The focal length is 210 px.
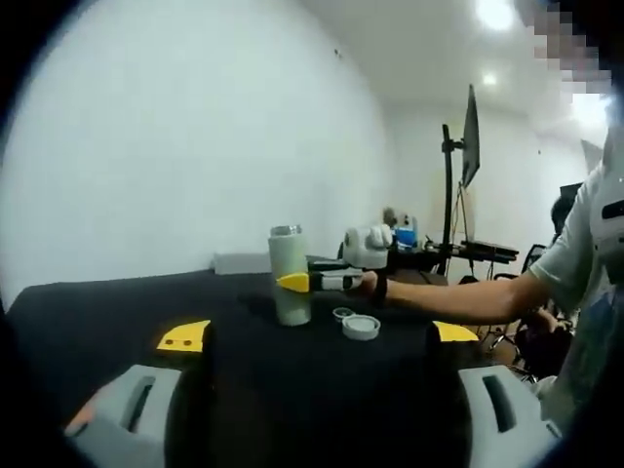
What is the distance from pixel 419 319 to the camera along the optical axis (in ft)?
1.11

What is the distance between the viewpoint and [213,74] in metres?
0.50

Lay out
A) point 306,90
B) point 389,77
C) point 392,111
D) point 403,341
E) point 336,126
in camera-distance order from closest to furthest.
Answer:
point 403,341, point 306,90, point 336,126, point 389,77, point 392,111

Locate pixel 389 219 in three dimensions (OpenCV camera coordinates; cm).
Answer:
(86.1, -16.4, 232.7)

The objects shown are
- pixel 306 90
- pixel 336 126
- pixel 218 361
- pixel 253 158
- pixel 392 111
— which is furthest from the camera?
pixel 392 111

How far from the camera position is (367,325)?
0.30 metres

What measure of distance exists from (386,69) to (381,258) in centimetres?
221.3

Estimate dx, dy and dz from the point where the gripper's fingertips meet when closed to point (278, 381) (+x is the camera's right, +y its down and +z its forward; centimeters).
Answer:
(-4.0, 11.2, 5.7)

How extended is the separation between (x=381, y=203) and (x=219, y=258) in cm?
194.1

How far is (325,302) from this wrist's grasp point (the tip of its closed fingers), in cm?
32.4

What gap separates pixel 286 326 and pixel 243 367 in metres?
0.12

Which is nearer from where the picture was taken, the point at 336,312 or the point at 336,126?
the point at 336,312

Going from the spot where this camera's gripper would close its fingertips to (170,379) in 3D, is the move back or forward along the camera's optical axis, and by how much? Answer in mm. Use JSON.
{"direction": "back", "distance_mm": 77}

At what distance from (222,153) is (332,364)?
690 mm

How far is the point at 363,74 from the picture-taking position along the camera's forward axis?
5.440ft

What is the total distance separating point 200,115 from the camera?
513mm

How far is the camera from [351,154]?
1.47 m

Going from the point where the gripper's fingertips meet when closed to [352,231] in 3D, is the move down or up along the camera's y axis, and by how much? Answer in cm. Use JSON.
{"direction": "up", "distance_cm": 5.4}

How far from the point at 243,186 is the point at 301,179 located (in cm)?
36.0

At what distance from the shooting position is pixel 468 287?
27.0 centimetres

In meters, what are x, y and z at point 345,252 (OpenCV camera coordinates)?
(0.052, 0.033, 0.364)

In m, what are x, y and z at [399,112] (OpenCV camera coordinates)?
(1.106, -1.622, 2.251)

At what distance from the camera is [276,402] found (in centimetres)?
14.9

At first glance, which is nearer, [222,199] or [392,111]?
[222,199]

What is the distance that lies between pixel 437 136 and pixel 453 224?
3.623ft

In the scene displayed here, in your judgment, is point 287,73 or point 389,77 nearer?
point 287,73

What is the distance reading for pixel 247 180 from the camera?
0.73 metres
